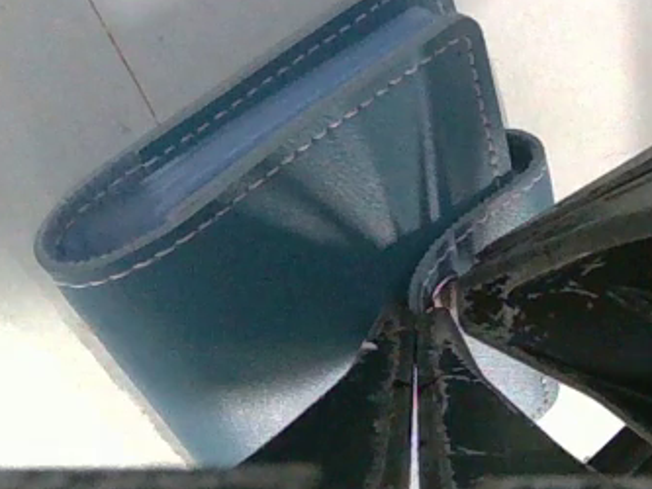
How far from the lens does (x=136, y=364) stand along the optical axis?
12.5cm

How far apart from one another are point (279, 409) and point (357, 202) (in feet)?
0.123

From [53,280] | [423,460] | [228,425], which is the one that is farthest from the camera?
[228,425]

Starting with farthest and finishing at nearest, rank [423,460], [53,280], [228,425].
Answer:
[228,425]
[53,280]
[423,460]

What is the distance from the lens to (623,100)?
186 millimetres

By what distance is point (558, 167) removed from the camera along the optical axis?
18.2 centimetres

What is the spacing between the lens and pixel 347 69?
0.132 m

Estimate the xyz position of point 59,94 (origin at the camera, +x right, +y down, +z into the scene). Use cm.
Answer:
(-3.5, -2.0, 11.7)

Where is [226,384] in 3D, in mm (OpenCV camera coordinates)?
(-15, 21, 133)

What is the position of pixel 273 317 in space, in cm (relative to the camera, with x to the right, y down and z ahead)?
(-0.8, 1.1, 13.2)

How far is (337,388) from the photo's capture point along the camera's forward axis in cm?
10.7

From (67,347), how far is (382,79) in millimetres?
63

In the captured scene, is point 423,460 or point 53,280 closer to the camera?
point 423,460

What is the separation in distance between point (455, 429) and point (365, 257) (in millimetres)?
49

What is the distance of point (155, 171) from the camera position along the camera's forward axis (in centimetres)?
12.5

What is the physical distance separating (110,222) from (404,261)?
0.157 feet

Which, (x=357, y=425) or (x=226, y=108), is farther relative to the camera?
(x=226, y=108)

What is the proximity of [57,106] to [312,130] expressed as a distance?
3.4 centimetres

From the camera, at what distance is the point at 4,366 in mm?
130

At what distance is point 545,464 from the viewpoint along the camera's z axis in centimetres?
8.2

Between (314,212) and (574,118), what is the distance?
79mm

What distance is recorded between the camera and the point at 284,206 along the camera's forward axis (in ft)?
0.405
